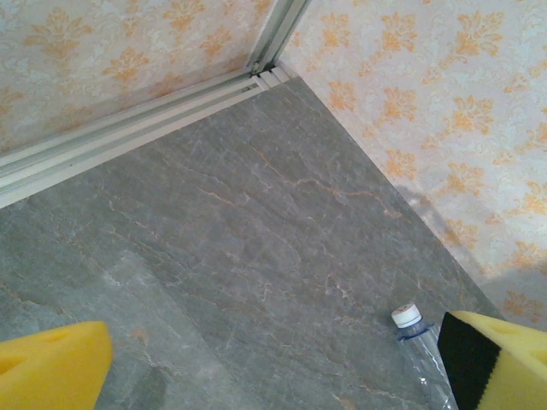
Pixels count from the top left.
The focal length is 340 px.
[request] Camera-to-point at [93, 297] range? Roughly is fine.
[reply] 310 mm
[request] Calculate the distance from the point at [368, 395] to the point at [355, 48]. Roughly is fine.
[reply] 460 mm
[request] Next, the distance between the point at [256, 325] and the point at [471, 386]. Roughly is fine.
[reply] 304 mm
